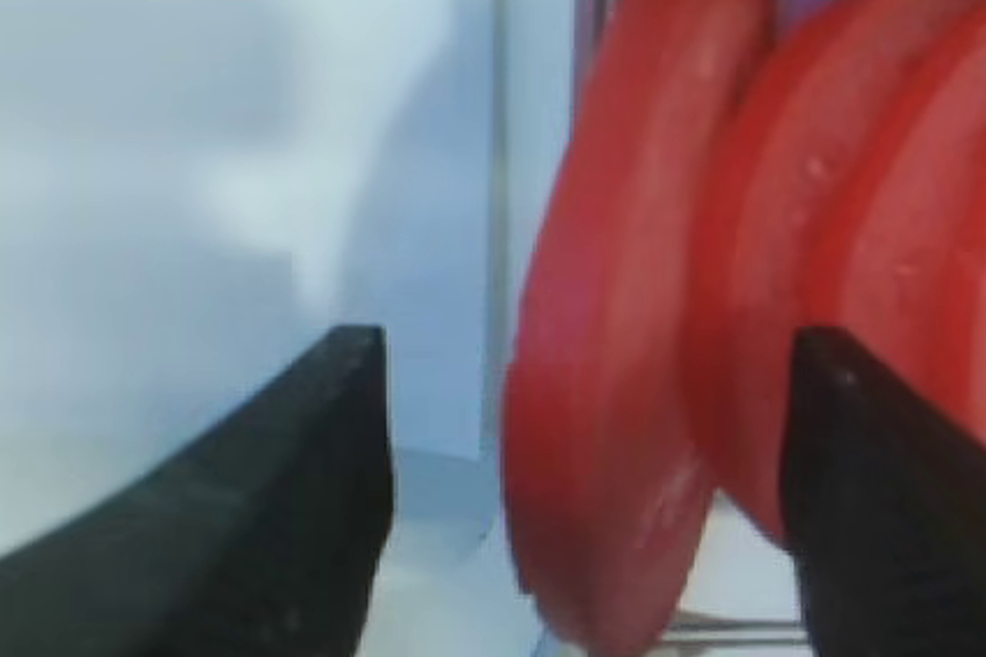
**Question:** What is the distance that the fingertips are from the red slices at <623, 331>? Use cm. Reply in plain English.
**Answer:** 2.5 cm away.

